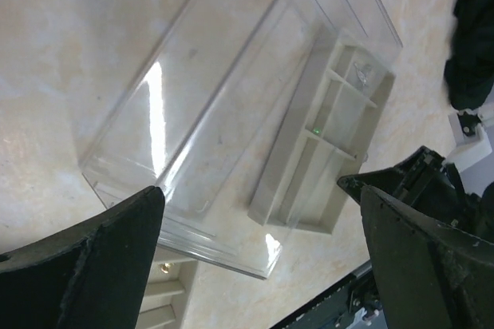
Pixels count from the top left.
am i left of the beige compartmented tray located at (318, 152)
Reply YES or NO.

YES

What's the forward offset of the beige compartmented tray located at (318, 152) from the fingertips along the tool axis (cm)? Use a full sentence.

The remaining forward travel before the fingers are even with the beige compartmented tray located at (318, 152) is 19.1cm.

